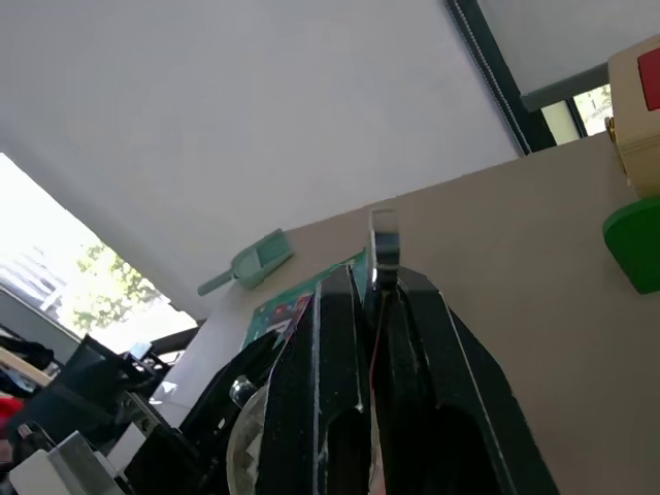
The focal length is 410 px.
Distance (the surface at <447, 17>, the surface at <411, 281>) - 66 cm
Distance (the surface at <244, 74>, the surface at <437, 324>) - 81 cm
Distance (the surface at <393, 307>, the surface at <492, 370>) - 2 cm
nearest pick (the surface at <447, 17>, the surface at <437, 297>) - the surface at <437, 297>
